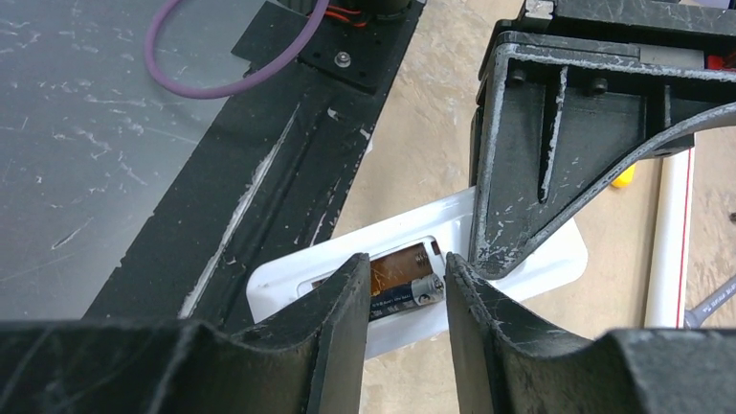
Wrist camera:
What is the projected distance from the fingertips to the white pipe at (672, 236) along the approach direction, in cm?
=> 12.2cm
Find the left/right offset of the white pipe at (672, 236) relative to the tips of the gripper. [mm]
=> 215mm right
